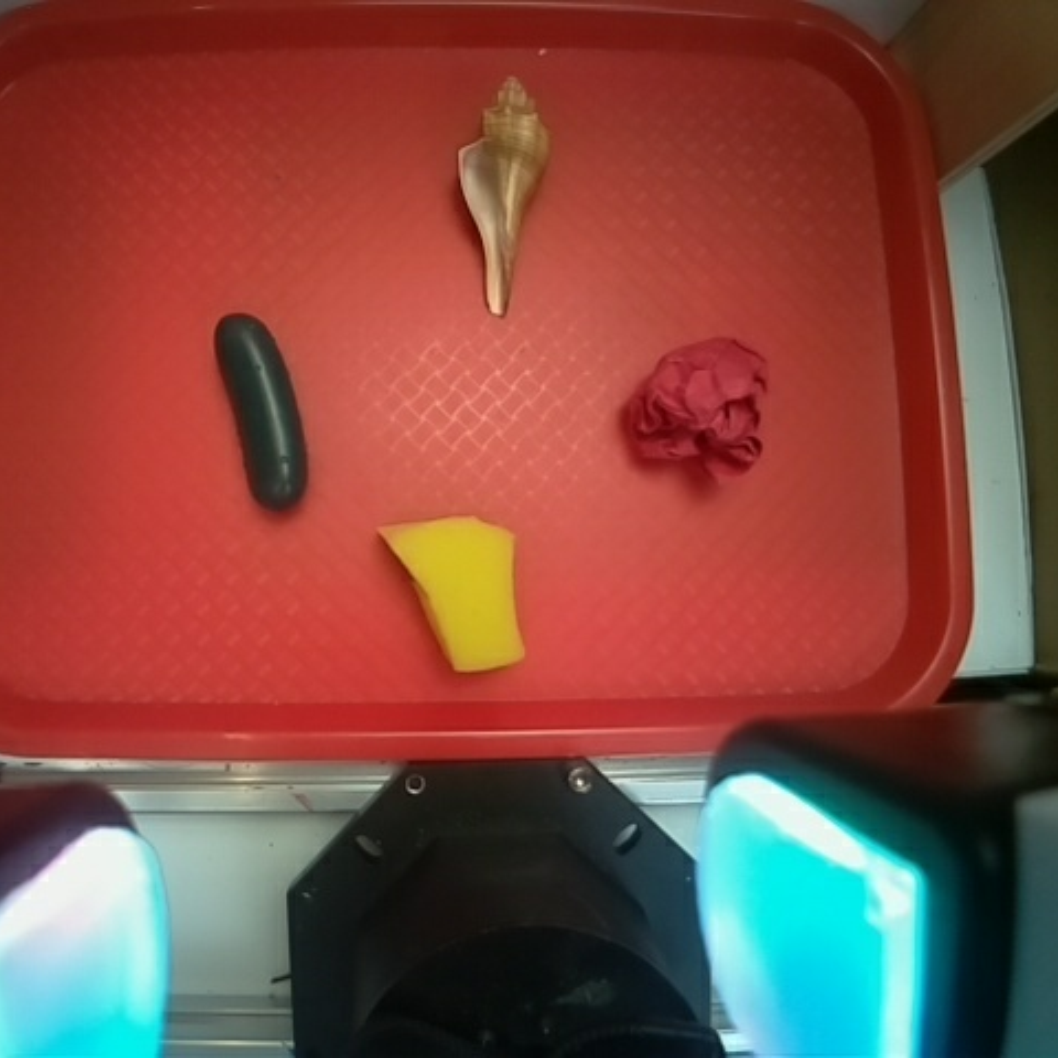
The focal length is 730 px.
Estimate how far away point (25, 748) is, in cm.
28.4
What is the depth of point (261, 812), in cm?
30.1
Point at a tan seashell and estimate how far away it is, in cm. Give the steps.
Pixel: (503, 166)
Endpoints: (462, 185), (528, 203)
Apparent size = √((528 − 462)² + (203 − 185)²) = 68 px
True size ≈ 2.9 cm
Depth = focal length × true size / apparent size = 730 × 2.9 / 68 = 31.1 cm
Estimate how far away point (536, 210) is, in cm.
31.5
